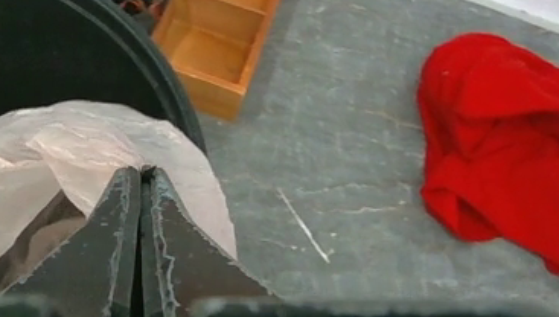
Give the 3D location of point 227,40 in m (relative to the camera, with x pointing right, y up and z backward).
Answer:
(-0.049, 0.109, -0.605)

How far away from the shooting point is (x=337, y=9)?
66.5 centimetres

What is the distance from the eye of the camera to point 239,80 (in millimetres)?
539

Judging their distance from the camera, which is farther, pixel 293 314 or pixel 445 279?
pixel 445 279

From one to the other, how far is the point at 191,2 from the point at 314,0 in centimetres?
14.1

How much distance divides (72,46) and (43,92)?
0.038m

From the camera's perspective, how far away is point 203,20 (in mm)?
596

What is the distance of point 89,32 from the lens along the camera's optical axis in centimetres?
27.2

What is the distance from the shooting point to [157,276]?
8.5 centimetres

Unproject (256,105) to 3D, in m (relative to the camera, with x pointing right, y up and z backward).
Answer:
(-0.022, 0.047, -0.586)

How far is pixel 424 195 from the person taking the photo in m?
0.559

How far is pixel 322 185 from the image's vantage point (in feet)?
1.850

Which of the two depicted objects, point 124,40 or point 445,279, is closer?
point 124,40

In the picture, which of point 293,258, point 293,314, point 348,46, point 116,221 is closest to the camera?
point 293,314

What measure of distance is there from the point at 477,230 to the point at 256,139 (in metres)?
0.188

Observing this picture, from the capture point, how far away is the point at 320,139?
0.586 m

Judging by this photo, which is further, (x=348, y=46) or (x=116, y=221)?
(x=348, y=46)

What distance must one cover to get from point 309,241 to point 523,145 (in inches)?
7.33

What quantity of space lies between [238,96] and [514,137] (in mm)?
218

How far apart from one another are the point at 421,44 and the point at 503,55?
11.7cm

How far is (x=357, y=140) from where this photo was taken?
0.594 metres

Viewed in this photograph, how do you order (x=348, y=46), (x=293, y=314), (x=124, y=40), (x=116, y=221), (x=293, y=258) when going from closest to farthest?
1. (x=293, y=314)
2. (x=116, y=221)
3. (x=124, y=40)
4. (x=293, y=258)
5. (x=348, y=46)

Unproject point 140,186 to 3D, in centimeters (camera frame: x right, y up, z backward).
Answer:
(-2.7, -0.6, -12.8)
